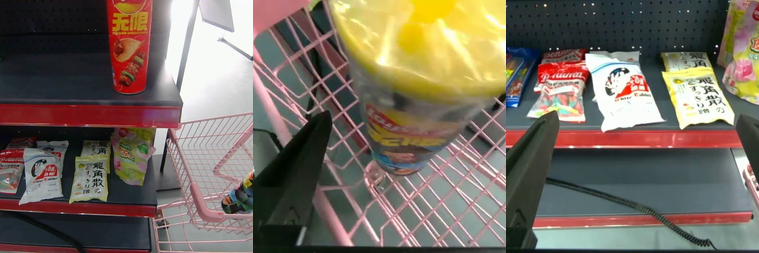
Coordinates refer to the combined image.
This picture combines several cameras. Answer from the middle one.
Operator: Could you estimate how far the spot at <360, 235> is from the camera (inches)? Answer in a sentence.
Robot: Judging by eye, the spot at <360, 235> is 31 inches from the camera.
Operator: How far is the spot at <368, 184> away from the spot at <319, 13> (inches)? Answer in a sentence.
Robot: distance from the spot at <368, 184> to the spot at <319, 13> is roughly 19 inches
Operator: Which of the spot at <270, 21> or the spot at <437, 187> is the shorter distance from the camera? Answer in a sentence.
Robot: Between the spot at <437, 187> and the spot at <270, 21>, the nearer to the camera turns out to be the spot at <270, 21>.
